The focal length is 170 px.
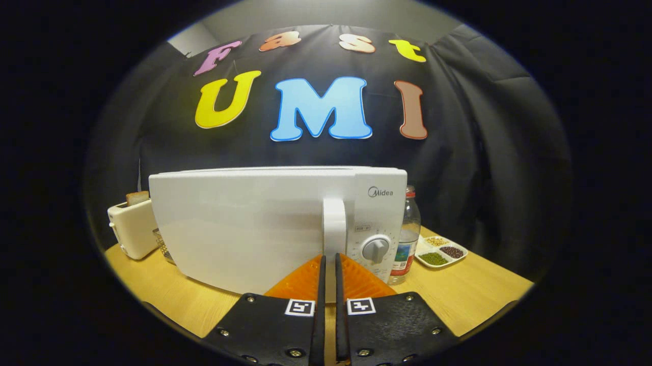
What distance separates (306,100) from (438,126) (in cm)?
54.4

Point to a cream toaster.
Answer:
(133,229)

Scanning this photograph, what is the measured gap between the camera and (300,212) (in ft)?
0.505

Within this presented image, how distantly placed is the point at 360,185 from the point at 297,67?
2.152 ft

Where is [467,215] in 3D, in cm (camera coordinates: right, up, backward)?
(63.5, -13.9, -56.8)

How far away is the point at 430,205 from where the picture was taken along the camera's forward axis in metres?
0.598

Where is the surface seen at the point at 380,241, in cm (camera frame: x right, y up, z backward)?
(5.9, -7.1, -18.4)

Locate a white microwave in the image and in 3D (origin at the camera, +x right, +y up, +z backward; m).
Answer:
[244,229], at (-0.088, -0.047, -0.152)

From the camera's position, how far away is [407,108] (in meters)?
0.524

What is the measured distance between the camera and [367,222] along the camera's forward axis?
179 millimetres

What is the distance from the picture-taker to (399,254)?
0.234m

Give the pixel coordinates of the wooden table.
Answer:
(153, 287)

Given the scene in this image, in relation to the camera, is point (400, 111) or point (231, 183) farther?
point (400, 111)

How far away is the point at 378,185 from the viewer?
0.566ft

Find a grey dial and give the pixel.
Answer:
(376, 249)

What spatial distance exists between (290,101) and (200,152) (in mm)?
412

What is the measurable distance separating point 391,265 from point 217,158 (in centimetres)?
64.1

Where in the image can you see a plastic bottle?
(408, 239)

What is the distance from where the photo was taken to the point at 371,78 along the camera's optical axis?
49.6 centimetres

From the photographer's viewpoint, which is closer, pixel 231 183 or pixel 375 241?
pixel 231 183

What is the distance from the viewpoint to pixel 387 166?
1.825 feet

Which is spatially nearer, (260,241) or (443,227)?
(260,241)
